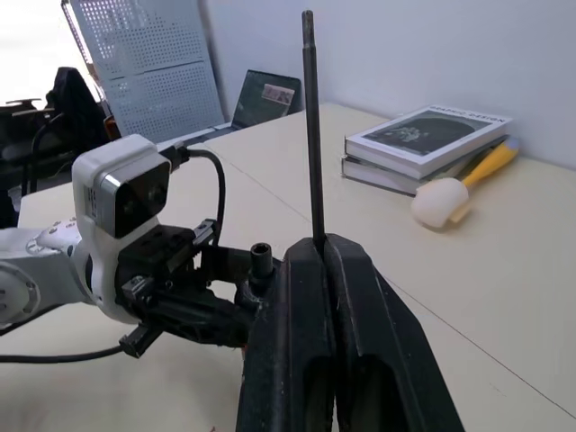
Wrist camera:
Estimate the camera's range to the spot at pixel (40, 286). The camera is 9.6in from the spot at pixel (40, 286).
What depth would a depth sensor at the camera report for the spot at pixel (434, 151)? About 19.6in.
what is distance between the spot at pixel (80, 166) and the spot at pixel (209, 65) My estimate is 52.7in.
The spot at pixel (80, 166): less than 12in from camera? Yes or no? Yes
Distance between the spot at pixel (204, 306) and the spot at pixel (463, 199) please About 14.5in, straight-line.
